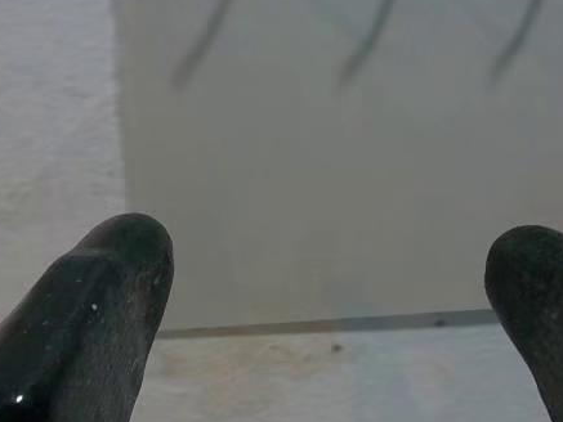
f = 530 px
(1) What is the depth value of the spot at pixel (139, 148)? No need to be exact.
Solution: Somewhere near 212 mm.
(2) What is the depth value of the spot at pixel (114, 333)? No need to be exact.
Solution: Somewhere near 73 mm.
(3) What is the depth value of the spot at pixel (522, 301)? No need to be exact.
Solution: Somewhere near 89 mm.
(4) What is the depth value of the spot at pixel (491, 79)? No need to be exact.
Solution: Somewhere near 205 mm.
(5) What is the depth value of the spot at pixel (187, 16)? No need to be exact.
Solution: Somewhere near 188 mm.
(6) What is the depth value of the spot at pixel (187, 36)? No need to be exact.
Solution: Somewhere near 191 mm.
